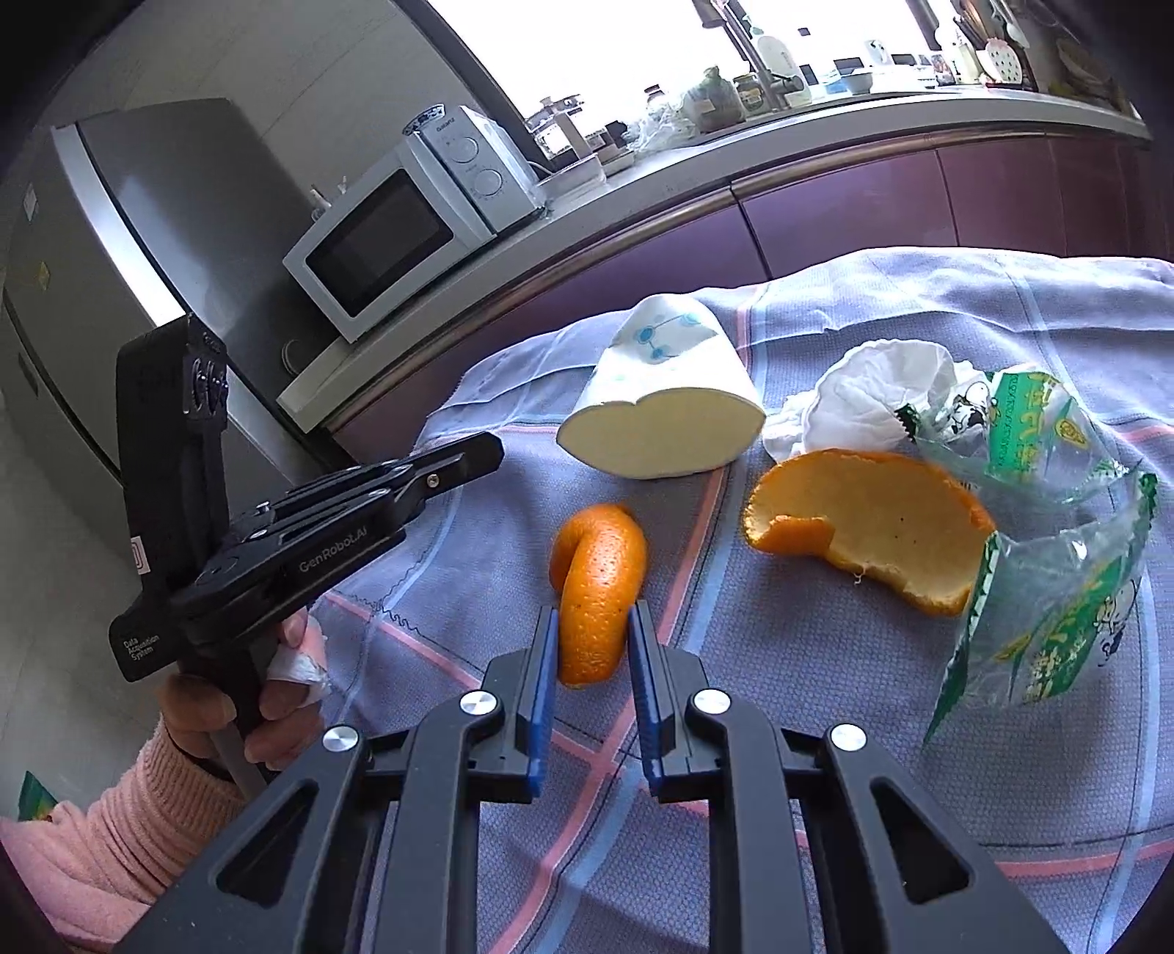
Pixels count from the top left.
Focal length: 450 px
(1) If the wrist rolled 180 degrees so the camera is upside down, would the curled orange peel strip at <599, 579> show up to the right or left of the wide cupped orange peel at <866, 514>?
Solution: right
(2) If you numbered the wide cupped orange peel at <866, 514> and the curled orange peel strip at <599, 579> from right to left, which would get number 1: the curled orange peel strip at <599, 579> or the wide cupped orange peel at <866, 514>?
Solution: the wide cupped orange peel
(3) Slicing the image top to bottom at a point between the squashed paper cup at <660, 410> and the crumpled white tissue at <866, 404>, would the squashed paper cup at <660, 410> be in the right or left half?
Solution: left
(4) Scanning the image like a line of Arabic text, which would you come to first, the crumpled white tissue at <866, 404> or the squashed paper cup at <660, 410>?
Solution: the crumpled white tissue
